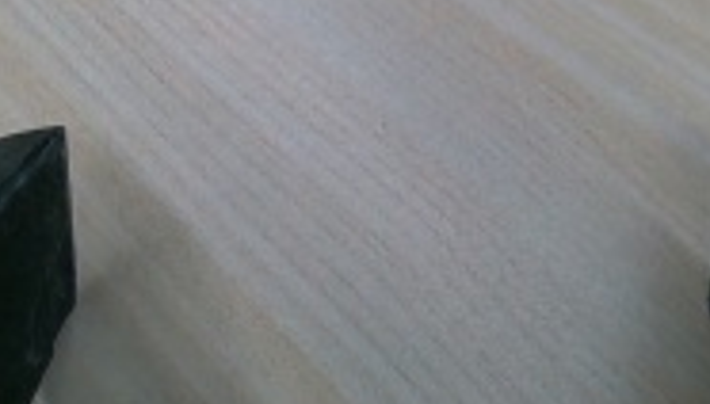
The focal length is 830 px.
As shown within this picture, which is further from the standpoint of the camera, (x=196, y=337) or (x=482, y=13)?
(x=482, y=13)

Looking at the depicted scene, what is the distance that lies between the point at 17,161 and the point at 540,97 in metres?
0.07

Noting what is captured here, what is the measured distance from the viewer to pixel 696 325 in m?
0.11

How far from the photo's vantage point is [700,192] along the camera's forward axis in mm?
113

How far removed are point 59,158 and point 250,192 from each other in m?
0.03

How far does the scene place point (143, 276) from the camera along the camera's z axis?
0.10 metres

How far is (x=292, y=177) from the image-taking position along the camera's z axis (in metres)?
0.11

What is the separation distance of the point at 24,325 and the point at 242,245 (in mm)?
34

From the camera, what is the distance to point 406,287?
10.6 cm

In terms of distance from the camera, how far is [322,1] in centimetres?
12.2

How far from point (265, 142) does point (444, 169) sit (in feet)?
0.08

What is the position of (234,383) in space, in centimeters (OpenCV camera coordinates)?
(-1.4, 2.1, 10.0)

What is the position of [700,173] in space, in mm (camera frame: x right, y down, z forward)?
(46, -4, 114)

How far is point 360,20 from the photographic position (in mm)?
121

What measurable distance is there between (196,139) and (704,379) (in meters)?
0.07

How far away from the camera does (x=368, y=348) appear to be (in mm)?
102

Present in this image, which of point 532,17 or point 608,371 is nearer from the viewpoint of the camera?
point 608,371

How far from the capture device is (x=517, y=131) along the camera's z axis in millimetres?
115

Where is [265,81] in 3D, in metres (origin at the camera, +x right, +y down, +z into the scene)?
(-0.013, -0.017, 0.116)

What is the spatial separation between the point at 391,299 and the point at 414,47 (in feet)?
0.12
